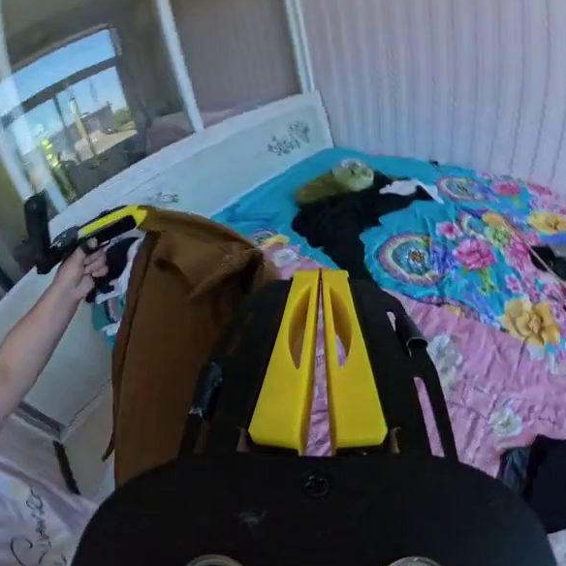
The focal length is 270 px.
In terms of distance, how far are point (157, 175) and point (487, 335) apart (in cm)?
188.8

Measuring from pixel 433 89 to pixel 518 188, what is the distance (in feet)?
3.110

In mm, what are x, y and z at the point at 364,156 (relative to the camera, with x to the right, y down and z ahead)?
(679, -1070, 2067)

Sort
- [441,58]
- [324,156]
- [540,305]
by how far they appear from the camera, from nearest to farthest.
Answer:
[540,305]
[441,58]
[324,156]

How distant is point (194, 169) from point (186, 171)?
57 mm

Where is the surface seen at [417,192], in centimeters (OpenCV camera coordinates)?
(80.6, -54.7, 145.0)

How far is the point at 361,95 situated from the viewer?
188.6 centimetres

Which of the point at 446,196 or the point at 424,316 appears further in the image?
the point at 446,196

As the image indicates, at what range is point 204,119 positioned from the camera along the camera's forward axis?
163.3 centimetres

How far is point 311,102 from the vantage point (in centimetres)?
202.8

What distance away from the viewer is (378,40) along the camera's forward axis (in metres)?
1.464

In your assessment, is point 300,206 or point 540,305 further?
point 300,206

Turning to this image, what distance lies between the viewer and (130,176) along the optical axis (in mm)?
1431

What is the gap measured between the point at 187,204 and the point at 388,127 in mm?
1704

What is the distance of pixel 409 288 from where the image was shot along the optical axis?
1025 mm

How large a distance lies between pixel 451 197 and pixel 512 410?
1.264m

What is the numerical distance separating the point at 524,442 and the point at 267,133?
2.280 metres

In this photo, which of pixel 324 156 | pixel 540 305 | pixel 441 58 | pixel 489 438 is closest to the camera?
pixel 489 438

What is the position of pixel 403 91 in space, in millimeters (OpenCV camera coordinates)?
(902, -1479, 1635)

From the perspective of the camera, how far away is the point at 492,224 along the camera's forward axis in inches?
44.84

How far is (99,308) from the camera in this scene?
1074 millimetres

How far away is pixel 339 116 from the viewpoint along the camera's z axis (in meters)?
2.146

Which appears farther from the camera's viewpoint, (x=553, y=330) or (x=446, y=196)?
(x=446, y=196)
